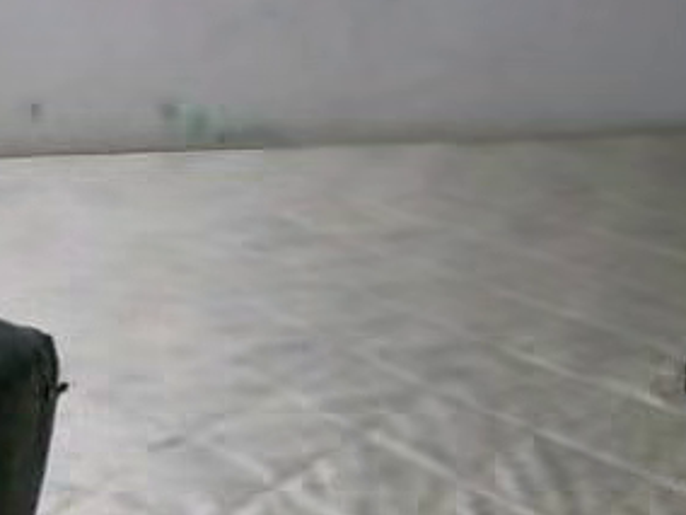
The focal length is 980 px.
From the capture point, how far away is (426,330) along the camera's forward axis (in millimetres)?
901

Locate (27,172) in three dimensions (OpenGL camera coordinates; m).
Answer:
(-0.404, 0.108, -1.255)

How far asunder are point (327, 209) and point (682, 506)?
562mm

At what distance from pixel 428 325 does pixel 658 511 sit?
28.7cm

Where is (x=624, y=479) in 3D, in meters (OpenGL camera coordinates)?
(0.204, -0.161, -0.716)

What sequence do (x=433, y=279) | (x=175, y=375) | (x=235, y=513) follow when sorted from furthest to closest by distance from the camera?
(x=433, y=279), (x=175, y=375), (x=235, y=513)

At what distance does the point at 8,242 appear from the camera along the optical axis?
107.5 centimetres

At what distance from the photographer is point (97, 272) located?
101.1cm

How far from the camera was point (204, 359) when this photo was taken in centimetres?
85.8

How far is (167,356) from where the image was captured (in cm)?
86.3

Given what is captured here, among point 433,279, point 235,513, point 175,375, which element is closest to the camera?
point 235,513

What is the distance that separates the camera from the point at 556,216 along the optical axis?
1.117 meters

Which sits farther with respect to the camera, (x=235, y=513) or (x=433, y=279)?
(x=433, y=279)

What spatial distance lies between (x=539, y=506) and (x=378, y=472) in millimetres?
118

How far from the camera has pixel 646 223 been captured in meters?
1.095

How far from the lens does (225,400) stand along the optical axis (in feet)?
2.644

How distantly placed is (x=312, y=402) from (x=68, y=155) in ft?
2.153

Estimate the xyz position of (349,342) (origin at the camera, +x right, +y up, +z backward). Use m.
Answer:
(0.006, -0.076, -0.881)

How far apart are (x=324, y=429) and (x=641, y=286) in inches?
14.94

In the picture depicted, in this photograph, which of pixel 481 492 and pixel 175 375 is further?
pixel 175 375

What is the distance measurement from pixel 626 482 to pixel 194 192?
65.5 centimetres

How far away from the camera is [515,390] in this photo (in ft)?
2.674
